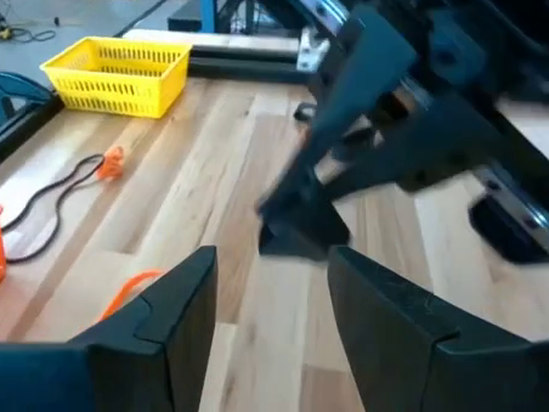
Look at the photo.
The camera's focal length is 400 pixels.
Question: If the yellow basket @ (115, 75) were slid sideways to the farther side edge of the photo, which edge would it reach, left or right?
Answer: right

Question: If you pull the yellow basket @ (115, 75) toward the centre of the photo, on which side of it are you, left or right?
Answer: right

